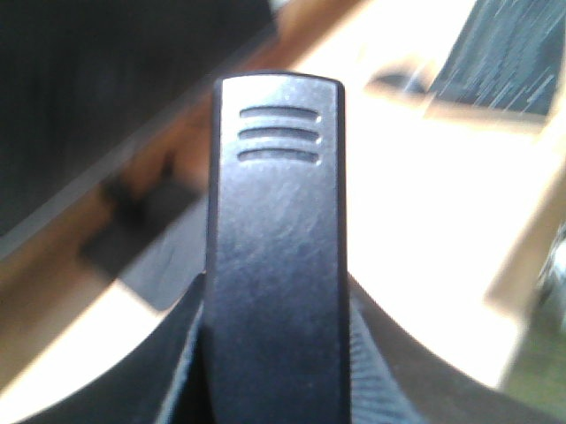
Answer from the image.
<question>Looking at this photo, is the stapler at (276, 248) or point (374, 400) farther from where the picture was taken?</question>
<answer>Looks like the stapler at (276, 248).</answer>
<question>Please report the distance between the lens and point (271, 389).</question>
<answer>Looks like 7.6 cm.</answer>
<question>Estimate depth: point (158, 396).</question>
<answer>Looks like 6.3 cm.</answer>
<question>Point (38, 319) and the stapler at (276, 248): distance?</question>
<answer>54.7 cm or so.</answer>
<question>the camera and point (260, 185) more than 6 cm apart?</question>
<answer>yes</answer>
